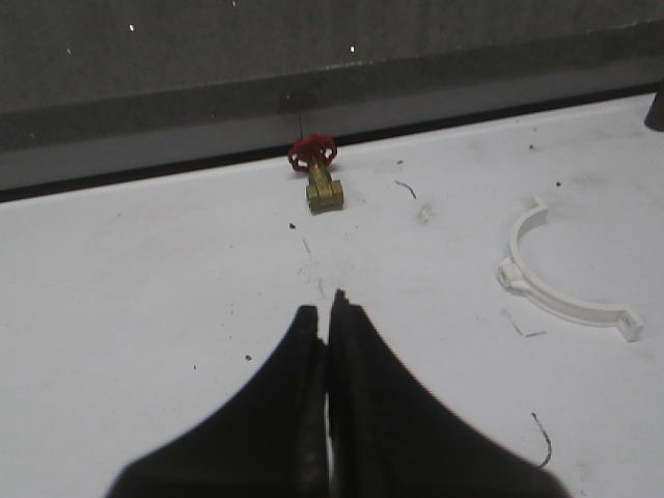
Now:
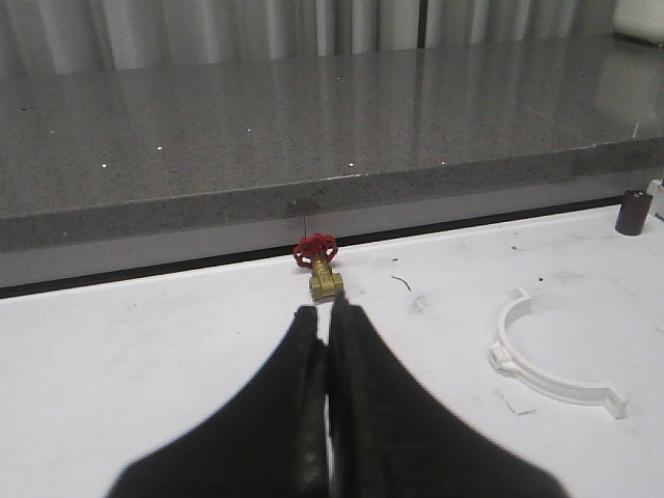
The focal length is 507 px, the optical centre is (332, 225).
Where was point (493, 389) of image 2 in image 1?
[500, 309]
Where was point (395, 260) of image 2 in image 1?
[400, 163]
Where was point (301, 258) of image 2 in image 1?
[297, 162]
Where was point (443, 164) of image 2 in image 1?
[459, 48]
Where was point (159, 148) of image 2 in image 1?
[131, 29]
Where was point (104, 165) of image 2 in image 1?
[69, 51]
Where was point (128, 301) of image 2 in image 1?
[110, 209]
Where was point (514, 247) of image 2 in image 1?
[531, 146]
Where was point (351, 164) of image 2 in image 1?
[352, 48]
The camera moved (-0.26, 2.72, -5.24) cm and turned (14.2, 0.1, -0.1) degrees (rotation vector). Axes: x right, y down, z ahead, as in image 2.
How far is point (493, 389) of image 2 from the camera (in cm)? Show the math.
In image 1: (500, 309)
Lens distortion: small
Corrected for the turn = (500, 309) rotated by (-14.2, -0.1, 0.1) degrees = (512, 447)
Disparity in y = 447 - 389 = 58 px
Pixels from centre = 447 - 225 = 222 px
Depth = (focal length * move down - pixels from centre * move ahead) / disparity = (507 * 2.72 - 222 * (-5.24)) / 58 = (1379.04 - (-1163.28)) / 58 = 2542.32 / 58 = 43.8 cm
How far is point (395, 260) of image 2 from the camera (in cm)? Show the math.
In image 1: (400, 163)
Lens distortion: small
Corrected for the turn = (400, 163) rotated by (-14.2, -0.1, 0.1) degrees = (399, 289)
Disparity in y = 289 - 260 = 29 px
Pixels from centre = 289 - 225 = 64 px
Depth = (focal length * move down - pixels from centre * move ahead) / disparity = (507 * 2.72 - 64 * (-5.24)) / 29 = (1379.04 - (-335.36)) / 29 = 1714.4 / 29 = 59.1 cm
